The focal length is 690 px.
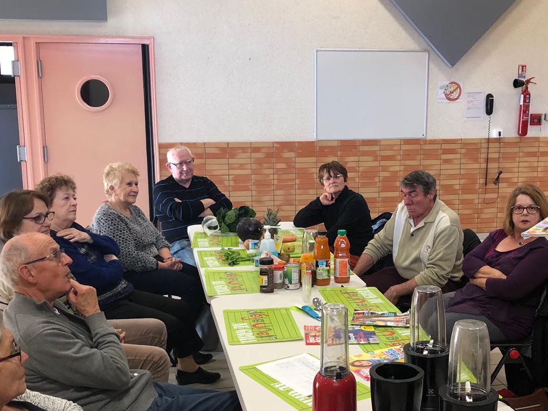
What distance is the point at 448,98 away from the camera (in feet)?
25.6

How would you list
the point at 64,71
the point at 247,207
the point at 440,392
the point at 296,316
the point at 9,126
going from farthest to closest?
1. the point at 9,126
2. the point at 64,71
3. the point at 247,207
4. the point at 296,316
5. the point at 440,392

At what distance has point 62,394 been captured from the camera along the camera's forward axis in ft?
7.58

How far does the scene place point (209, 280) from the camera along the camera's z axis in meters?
3.58

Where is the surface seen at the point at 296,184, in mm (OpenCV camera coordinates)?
(255, -231, 7700)

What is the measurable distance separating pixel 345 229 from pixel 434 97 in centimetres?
344

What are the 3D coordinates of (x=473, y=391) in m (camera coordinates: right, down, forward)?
(0.50, 0.46, 1.66)

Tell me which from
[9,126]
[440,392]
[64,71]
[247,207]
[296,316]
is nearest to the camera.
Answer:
[440,392]

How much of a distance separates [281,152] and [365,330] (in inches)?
201

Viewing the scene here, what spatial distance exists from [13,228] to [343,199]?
2535 millimetres

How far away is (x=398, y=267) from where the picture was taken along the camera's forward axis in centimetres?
412

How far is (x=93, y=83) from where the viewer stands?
24.2 ft

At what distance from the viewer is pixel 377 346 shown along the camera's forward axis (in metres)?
2.48

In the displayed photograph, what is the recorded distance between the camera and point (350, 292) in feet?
10.6

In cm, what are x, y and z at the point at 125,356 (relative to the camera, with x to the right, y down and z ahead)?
(-54, 55, 252)

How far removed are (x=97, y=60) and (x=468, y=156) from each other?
167 inches

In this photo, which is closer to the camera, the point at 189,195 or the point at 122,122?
the point at 189,195

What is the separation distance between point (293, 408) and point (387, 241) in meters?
2.48

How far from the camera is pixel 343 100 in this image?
765cm

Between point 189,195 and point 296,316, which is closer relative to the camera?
point 296,316

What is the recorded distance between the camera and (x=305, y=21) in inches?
294

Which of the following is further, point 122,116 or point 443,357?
point 122,116

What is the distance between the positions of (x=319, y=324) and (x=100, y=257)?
155cm
